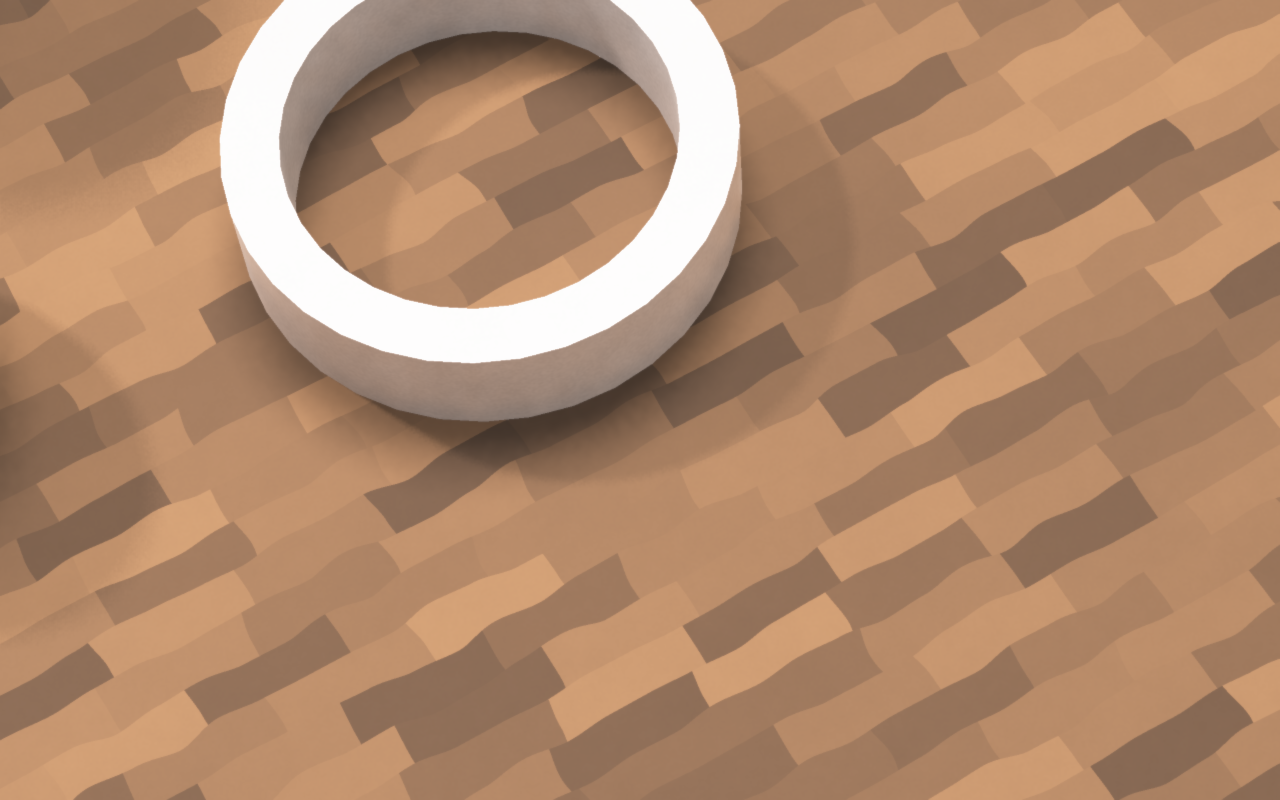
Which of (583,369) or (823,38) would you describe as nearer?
(583,369)

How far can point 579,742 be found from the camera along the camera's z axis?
0.634m

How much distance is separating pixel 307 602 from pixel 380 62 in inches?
4.59

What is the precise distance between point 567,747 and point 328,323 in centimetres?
9.0

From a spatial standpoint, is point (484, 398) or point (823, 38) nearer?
point (484, 398)

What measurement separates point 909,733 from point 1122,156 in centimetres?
12.7

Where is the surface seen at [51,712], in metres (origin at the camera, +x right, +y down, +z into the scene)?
(-0.107, 0.057, 0.641)

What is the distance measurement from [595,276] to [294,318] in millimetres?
57

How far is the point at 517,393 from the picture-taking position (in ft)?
2.147

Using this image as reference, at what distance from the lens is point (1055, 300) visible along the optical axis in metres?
0.670

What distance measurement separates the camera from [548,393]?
65.7cm

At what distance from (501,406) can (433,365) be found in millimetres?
20

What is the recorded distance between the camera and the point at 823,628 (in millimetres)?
641

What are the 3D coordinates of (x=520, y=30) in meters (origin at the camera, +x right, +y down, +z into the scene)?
(-0.024, -0.074, 0.702)

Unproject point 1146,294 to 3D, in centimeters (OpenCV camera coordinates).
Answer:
(9.6, -2.0, 66.9)

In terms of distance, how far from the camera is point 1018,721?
2.071ft

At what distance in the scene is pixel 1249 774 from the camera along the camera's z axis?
0.625 meters

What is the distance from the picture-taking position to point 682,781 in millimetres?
629

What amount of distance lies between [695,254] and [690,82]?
37 mm

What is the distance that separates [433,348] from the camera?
644 mm
